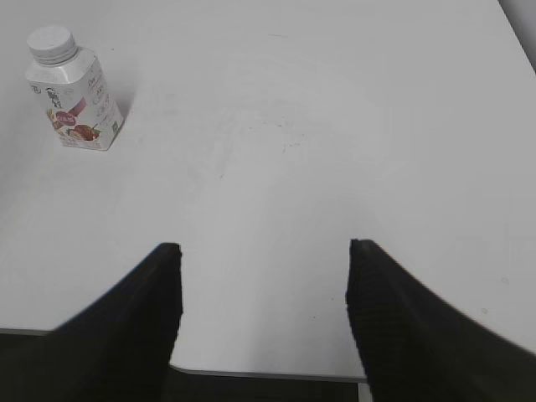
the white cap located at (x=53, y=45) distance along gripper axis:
12 in.
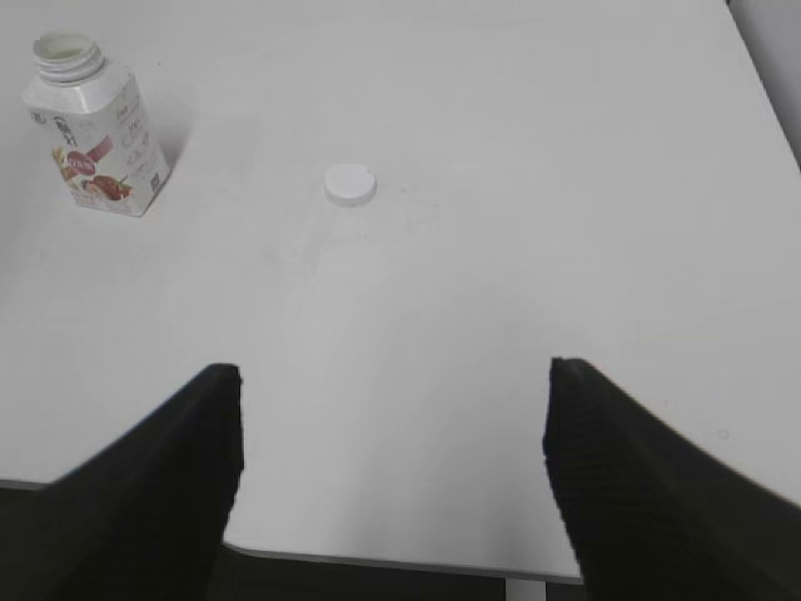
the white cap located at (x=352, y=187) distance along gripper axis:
14 in.
